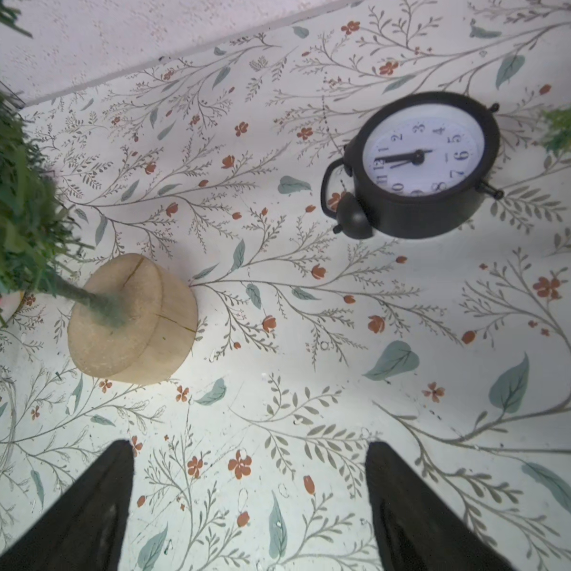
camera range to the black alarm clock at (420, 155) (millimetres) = 212
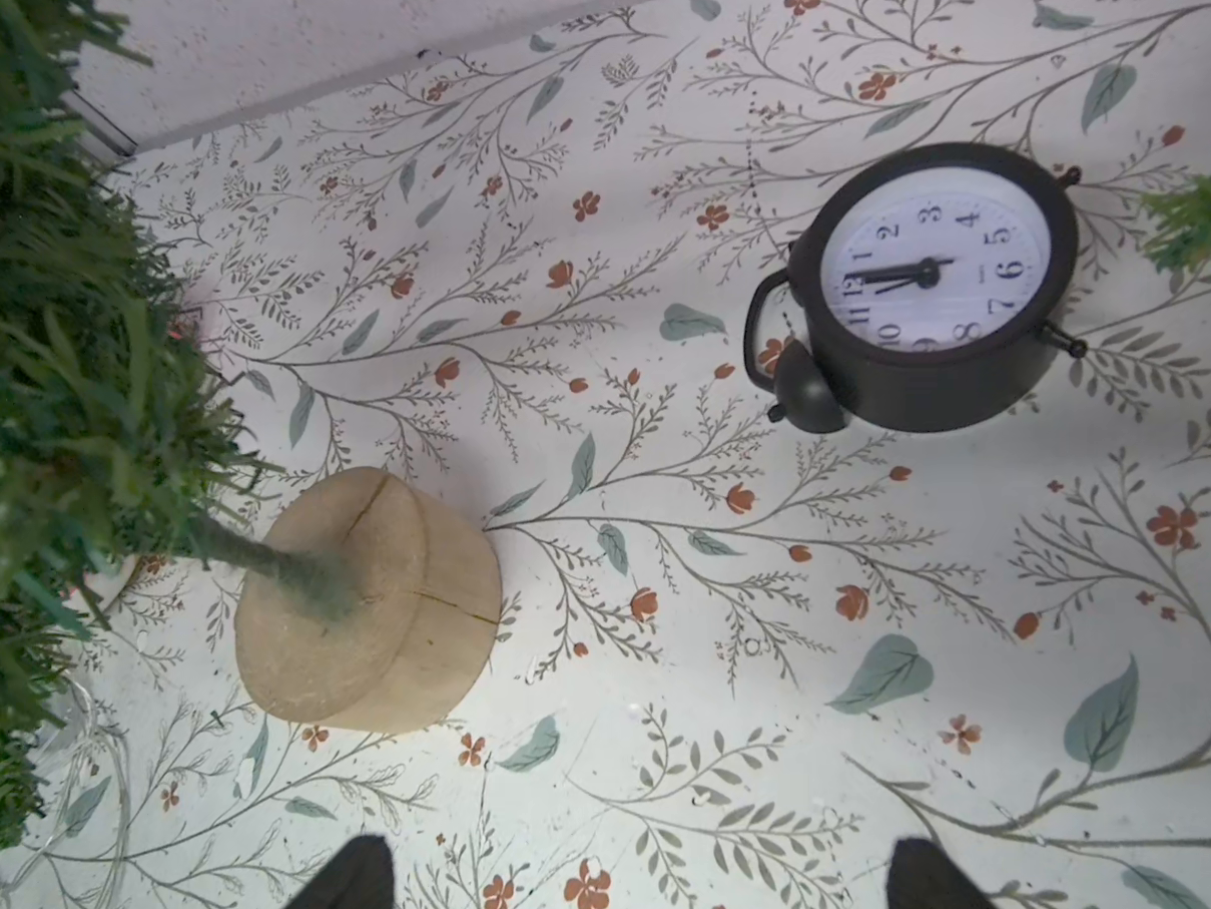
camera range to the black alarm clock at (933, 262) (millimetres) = 227
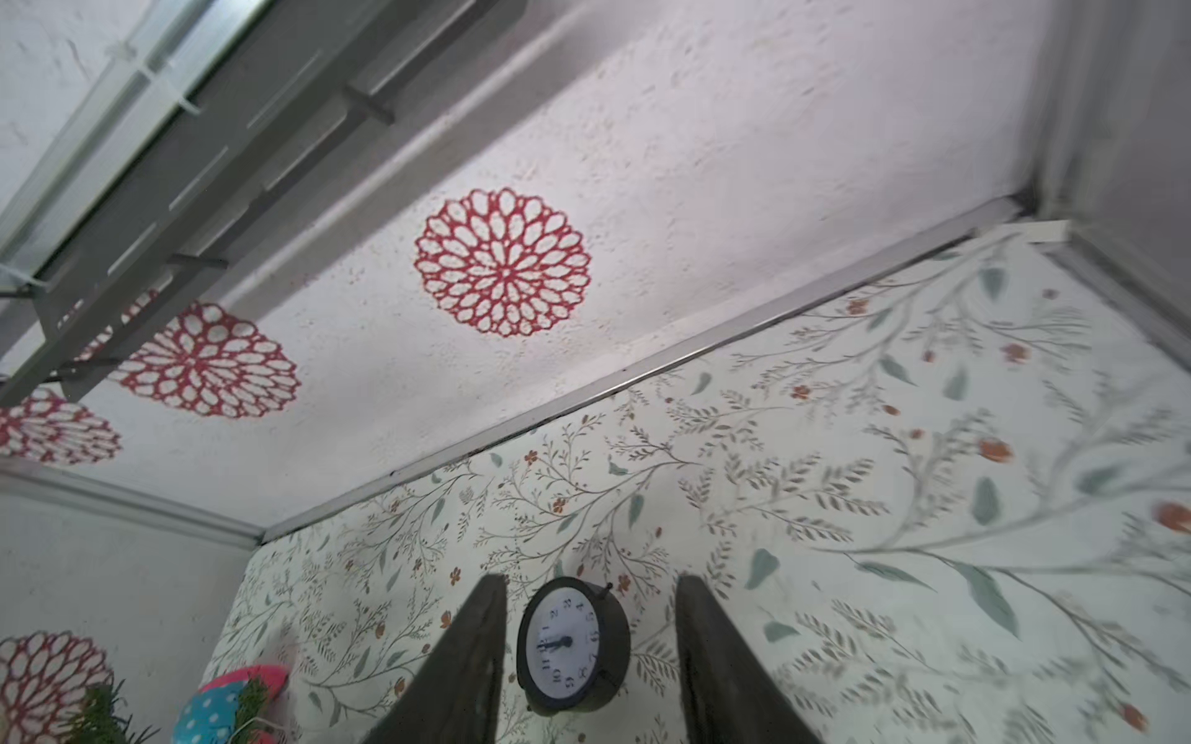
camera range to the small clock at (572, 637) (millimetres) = 336
